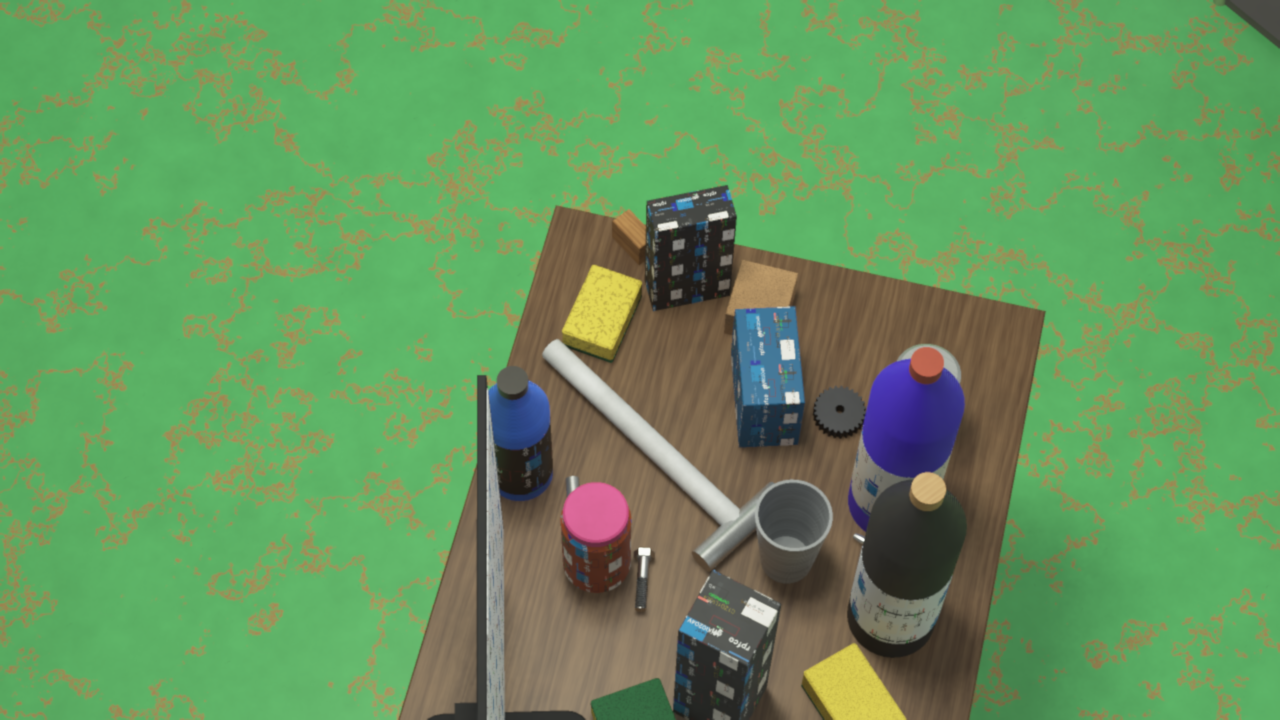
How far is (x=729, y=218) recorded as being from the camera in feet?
7.567

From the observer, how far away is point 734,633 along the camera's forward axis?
6.693ft

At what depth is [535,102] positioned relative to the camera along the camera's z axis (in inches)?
132.45

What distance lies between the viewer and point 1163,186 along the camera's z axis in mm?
3308

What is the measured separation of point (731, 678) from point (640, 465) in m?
0.349

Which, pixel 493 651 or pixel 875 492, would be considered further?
pixel 875 492

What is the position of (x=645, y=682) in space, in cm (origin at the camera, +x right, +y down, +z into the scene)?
(0.5, 31.2, 222.5)

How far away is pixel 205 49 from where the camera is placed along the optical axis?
11.161ft

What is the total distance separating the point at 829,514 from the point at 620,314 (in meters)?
0.338

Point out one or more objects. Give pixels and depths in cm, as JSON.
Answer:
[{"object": "sponge", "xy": [602, 313], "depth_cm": 240.4}, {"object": "bottle", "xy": [521, 435], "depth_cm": 221.1}]

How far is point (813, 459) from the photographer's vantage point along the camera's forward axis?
93.18 inches

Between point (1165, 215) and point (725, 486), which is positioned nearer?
point (725, 486)

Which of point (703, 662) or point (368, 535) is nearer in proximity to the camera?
point (703, 662)

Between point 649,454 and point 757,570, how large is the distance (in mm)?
162

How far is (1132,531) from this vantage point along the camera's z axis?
3.061 meters

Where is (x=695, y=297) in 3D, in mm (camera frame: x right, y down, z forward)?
(59, -66, 2438)

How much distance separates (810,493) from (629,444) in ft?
0.739

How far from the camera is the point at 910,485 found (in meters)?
2.054
